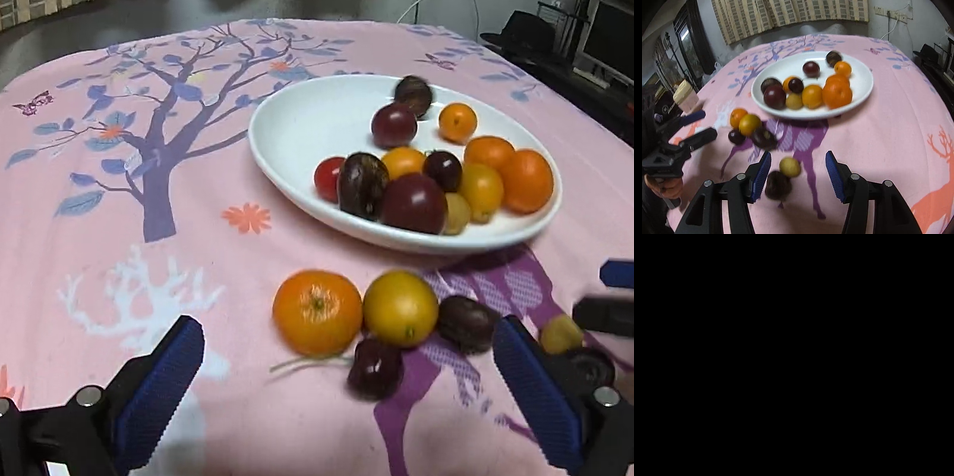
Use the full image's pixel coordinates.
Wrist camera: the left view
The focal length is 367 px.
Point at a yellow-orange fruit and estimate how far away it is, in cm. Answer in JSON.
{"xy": [401, 307], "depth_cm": 16.1}
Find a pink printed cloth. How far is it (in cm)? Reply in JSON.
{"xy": [86, 197], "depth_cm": 23.1}
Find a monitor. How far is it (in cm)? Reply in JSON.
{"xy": [631, 48], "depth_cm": 98.8}
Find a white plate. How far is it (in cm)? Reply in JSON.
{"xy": [306, 120], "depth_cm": 32.3}
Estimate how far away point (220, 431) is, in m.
0.135
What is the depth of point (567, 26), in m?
1.166
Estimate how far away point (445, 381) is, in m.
0.166
